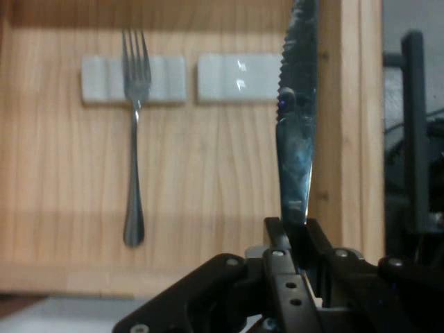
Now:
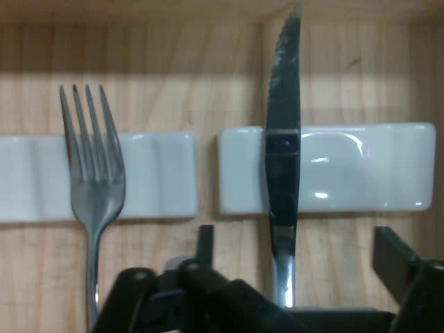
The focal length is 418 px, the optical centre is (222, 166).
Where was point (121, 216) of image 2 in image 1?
[148, 100]
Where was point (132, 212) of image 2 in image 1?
[153, 98]
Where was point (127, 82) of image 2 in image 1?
[152, 34]
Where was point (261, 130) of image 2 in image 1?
[218, 56]
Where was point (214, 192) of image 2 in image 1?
[195, 91]
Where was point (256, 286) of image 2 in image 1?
[216, 139]
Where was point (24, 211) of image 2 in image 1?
[100, 95]
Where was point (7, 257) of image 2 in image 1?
[89, 122]
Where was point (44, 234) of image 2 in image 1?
[108, 110]
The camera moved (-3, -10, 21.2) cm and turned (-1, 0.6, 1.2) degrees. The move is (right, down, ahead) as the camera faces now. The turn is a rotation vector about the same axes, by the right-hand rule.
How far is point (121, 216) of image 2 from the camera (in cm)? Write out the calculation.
Match in image 1: (148, 100)
Lens distortion: small
Without the rotation = (148, 100) rotated by (1, -0.6, -1.2) degrees = (142, 94)
Disparity in y = 94 − 216 = -122 px
Pixels from centre = 94 − 166 = -72 px
Depth = (focal length × move down − pixels from centre × move ahead) ÷ disparity = (418 × (-10) − (-72) × 21.2) ÷ (-122) = (-4180 − (-1526.4)) ÷ (-122) = -2653.6 ÷ (-122) = 21.8 cm
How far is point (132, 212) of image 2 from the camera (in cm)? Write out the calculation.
Match in image 1: (153, 98)
Lens distortion: small
Without the rotation = (153, 98) rotated by (1, -0.6, -1.2) degrees = (147, 92)
Disparity in y = 92 − 212 = -120 px
Pixels from centre = 92 − 166 = -74 px
Depth = (focal length × move down − pixels from centre × move ahead) ÷ disparity = (418 × (-10) − (-74) × 21.2) ÷ (-120) = (-4180 − (-1568.8)) ÷ (-120) = -2611.2 ÷ (-120) = 21.8 cm
